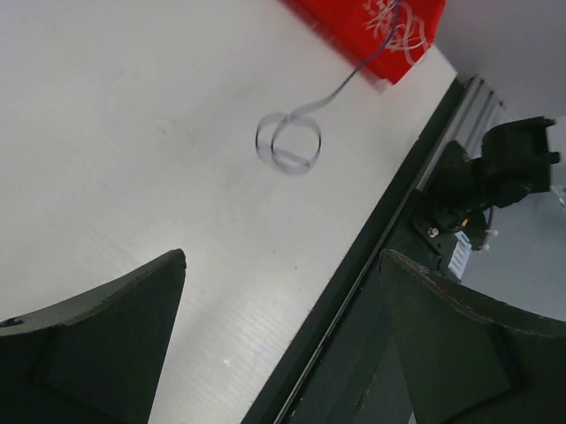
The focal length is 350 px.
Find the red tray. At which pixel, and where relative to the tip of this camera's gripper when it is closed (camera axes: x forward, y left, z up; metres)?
[354, 22], offset (0.303, -0.092, 0.273)

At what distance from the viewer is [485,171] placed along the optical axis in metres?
0.41

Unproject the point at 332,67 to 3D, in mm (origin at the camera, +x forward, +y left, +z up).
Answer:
(473, -64, 205)

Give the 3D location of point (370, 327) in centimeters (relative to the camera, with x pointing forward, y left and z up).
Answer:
(38.8, -9.5, -12.3)

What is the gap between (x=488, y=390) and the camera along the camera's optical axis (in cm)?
7.0

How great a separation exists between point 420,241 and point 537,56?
1.405 feet

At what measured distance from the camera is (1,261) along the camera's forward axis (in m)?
0.25

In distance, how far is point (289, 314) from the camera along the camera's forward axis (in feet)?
1.15

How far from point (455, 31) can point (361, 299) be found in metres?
0.55

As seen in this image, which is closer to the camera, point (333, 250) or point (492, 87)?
point (333, 250)

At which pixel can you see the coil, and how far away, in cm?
(289,144), 40.5 cm

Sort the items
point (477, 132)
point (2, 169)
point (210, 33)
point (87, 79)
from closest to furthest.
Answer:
point (2, 169), point (87, 79), point (210, 33), point (477, 132)

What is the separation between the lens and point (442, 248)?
1.547 ft

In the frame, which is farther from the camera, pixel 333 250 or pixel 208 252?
pixel 333 250

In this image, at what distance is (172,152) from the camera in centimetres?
33.6

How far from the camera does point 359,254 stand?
41.7 centimetres

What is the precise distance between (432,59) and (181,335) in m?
0.59

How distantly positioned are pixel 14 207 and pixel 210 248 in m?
0.16

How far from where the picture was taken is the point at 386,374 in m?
0.38
